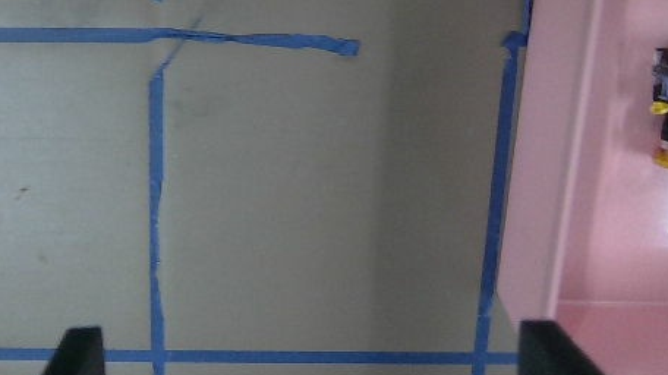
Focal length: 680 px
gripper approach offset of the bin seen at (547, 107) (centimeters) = 25.6
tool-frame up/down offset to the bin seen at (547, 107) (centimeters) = up 2.4
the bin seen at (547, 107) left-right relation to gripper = right
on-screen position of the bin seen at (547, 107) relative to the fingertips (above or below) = above
